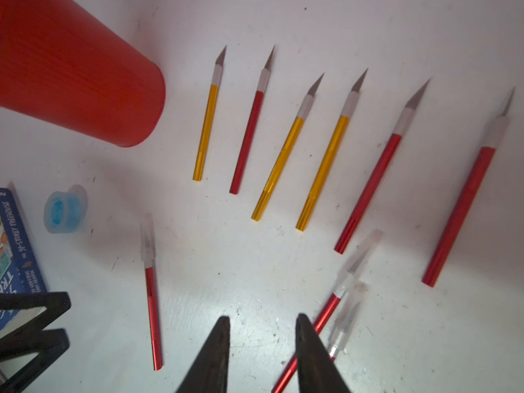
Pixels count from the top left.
1. If the end effector wanted to touch the cup at (63,72), how should it shift along each of its own axes (metres)? Format: JSON Use signs: + is right and down and forward.
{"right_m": -0.161, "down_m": -0.088, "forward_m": 0.141}
